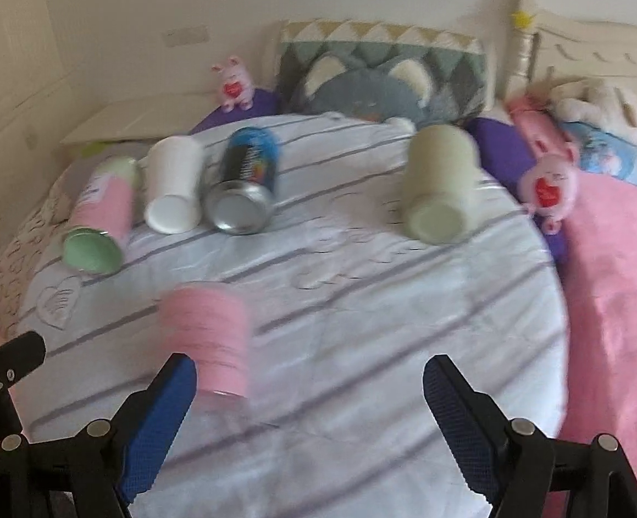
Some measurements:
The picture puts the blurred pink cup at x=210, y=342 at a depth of 17.3 cm.
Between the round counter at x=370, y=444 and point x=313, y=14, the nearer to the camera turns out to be the round counter at x=370, y=444.
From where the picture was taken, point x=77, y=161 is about 106.1 cm away.
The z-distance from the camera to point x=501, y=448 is 6.2 cm.
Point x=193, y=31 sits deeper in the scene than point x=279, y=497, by 95.5 cm.
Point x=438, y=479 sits 15.5 cm from the camera.
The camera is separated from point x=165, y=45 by 117.1 cm.
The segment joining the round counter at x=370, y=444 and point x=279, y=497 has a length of 6.1 cm.
